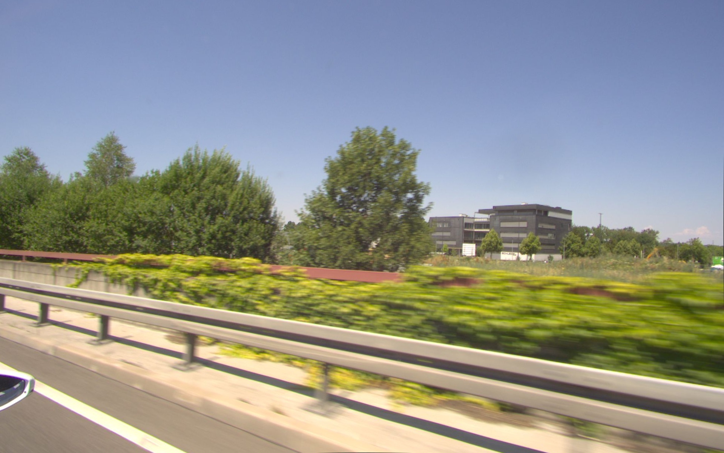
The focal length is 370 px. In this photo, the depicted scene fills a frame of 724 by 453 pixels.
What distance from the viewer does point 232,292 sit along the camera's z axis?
508 centimetres

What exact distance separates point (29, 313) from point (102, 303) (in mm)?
3535

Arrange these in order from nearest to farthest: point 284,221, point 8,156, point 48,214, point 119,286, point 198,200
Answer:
point 119,286 < point 198,200 < point 284,221 < point 48,214 < point 8,156

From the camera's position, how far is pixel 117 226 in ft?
64.0

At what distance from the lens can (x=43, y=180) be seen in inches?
1079

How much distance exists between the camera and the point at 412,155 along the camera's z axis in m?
15.8

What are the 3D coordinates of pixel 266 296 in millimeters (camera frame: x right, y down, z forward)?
(-1239, 788, 4779)

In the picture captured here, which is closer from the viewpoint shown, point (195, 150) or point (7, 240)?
point (195, 150)

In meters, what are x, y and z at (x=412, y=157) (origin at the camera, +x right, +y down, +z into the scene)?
(2.13, -3.13, 15.80)

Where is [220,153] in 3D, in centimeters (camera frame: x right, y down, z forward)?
(-769, -413, 2001)

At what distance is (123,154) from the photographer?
28666 mm

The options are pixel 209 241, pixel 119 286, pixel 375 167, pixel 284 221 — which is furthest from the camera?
pixel 284 221

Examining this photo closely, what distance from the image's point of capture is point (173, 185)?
18.9 m

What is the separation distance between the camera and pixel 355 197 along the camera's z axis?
15.4 metres

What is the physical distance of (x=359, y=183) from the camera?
1590cm

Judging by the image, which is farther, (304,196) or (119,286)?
(304,196)

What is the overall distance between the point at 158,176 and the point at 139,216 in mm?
3381

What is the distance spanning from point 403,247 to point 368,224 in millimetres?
1604

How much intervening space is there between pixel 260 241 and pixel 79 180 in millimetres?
16062

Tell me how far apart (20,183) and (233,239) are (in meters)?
20.8

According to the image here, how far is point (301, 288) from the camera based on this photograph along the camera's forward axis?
15.0 ft

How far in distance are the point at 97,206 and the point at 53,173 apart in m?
9.53

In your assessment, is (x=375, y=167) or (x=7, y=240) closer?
(x=375, y=167)
